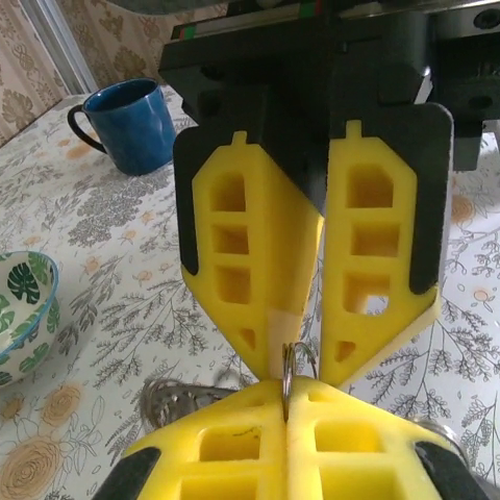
What's the spacing between the jaw tips and the green-patterned bowl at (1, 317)?
The green-patterned bowl sits 33.1 centimetres from the gripper's fingertips.
Tell me whether the jaws would still fall short of the blue mug once pushed 20 centimetres along their axis. (Y/N)
Y.
how far should the hand go to the side and up or down to be in front of the blue mug
The planar move that aligns the end effector with the blue mug is 16.5 centimetres left and 1.1 centimetres up.
